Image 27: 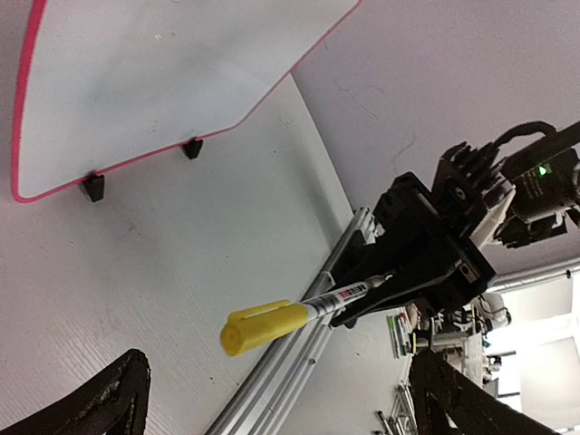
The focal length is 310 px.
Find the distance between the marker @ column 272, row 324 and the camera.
10.8cm
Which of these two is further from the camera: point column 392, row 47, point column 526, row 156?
Point column 392, row 47
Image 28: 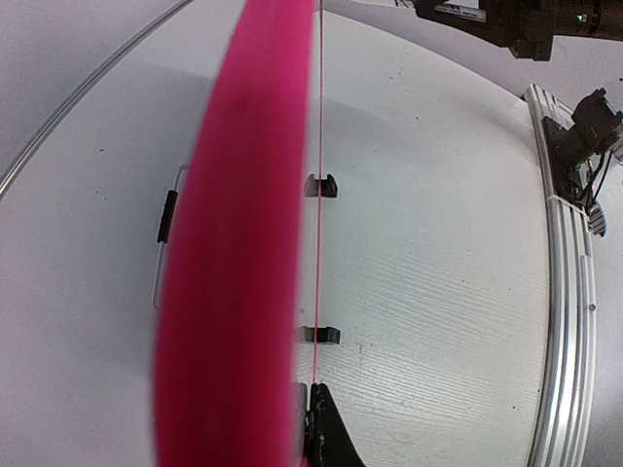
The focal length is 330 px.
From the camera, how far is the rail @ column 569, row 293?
35.0cm
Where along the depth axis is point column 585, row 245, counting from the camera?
39.3cm
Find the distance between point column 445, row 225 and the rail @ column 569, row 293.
22.1cm
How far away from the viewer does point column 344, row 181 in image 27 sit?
81.4cm
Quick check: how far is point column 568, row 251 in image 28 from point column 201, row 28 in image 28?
68.2cm
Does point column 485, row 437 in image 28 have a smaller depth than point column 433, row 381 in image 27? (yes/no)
No
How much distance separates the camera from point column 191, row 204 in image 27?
38.8cm
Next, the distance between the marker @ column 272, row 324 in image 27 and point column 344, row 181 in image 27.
73.7cm
